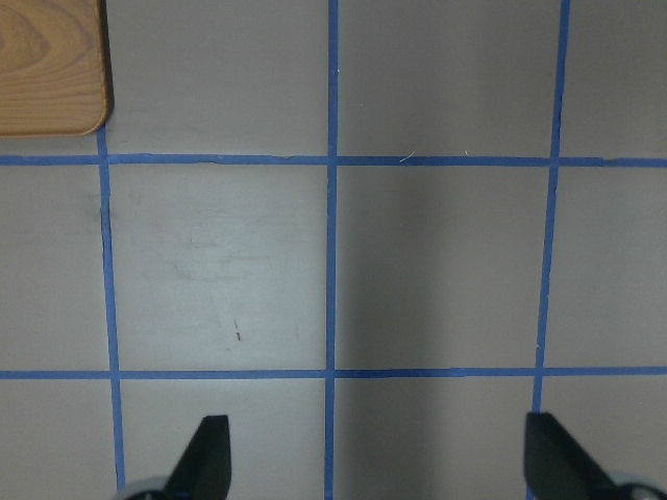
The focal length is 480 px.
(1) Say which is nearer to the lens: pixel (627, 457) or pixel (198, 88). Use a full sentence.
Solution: Comparing pixel (627, 457) with pixel (198, 88), the nearer to the camera is pixel (198, 88).
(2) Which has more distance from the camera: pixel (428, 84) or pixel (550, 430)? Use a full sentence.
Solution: Measured from the camera, the farther of pixel (550, 430) and pixel (428, 84) is pixel (428, 84).
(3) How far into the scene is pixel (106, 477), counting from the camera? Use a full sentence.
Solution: Pixel (106, 477) is at a depth of 0.557 m.
